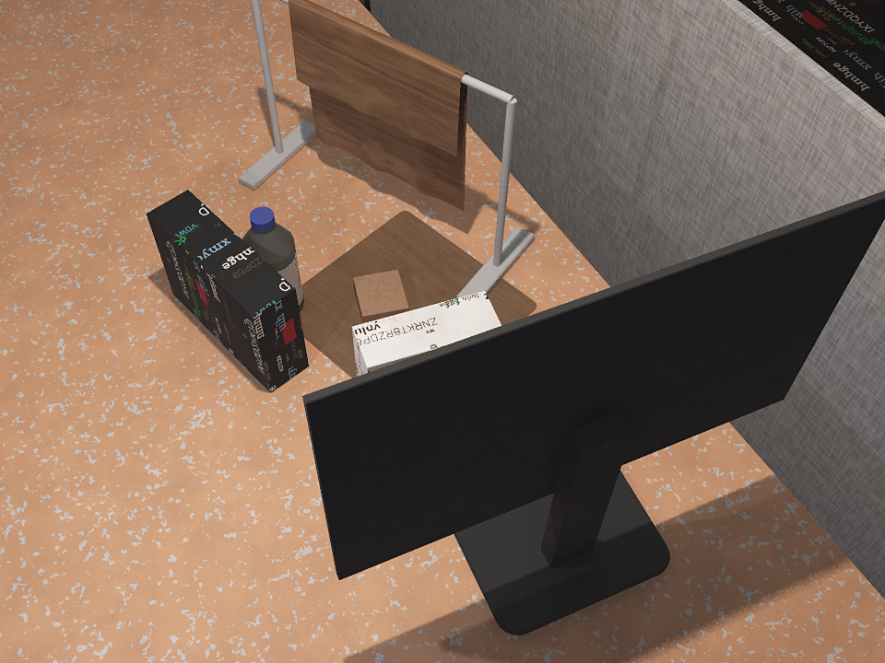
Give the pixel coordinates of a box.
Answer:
(380, 296)

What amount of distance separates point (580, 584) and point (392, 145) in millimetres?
640

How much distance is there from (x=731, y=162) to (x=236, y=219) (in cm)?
73.5

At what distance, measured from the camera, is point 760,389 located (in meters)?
1.023

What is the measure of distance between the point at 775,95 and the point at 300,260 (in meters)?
0.687

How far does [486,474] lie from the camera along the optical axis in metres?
0.898

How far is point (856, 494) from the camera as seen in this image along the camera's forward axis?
147.7cm

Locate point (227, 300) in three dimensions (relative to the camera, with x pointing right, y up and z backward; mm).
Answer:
(-258, 37, -1154)

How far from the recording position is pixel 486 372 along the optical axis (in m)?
0.753

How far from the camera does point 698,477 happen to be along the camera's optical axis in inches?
46.54

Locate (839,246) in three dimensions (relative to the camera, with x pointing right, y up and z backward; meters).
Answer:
(0.347, 0.075, -0.842)

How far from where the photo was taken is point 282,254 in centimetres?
121.6

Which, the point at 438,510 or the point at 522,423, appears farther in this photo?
the point at 438,510

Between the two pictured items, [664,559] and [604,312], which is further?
[664,559]

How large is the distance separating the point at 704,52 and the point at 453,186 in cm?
41.3

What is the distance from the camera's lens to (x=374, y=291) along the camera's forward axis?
1.312 meters

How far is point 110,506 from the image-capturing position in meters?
1.148

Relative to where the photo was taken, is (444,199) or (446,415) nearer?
(446,415)
